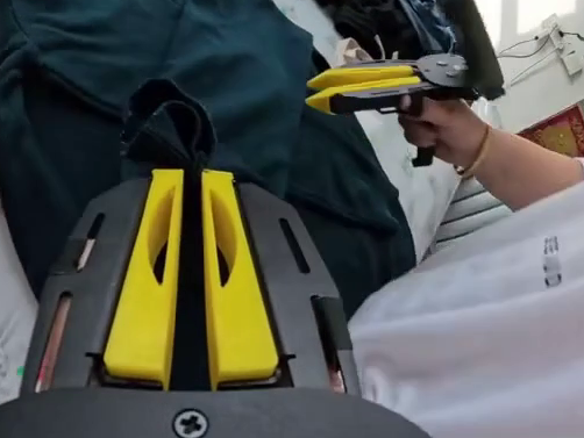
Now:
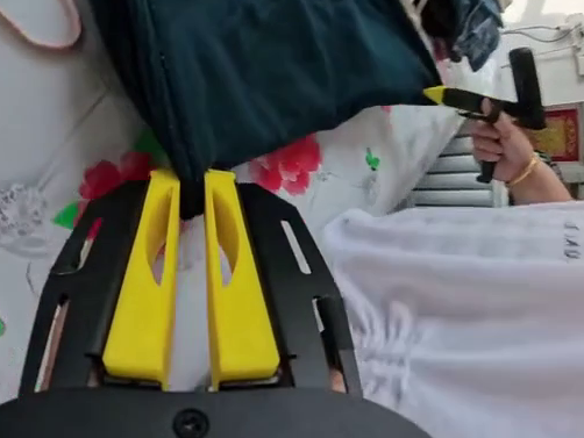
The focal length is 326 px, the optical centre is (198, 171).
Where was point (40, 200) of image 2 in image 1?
[2, 354]
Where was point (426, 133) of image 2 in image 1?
[425, 197]
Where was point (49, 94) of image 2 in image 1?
[1, 255]
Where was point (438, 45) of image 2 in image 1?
hidden
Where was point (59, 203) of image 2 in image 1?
[21, 356]
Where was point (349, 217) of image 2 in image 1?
hidden
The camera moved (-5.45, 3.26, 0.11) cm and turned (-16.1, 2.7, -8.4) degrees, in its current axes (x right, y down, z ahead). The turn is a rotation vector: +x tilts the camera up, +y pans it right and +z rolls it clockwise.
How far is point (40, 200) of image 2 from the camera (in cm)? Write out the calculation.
Same point in image 1: (2, 354)
Lens distortion: too large to triangulate
Depth by eye ≈ 19.8 cm
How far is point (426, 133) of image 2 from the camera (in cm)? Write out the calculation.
Same point in image 1: (425, 197)
Lens distortion: too large to triangulate
Depth by eye ≈ 60.5 cm
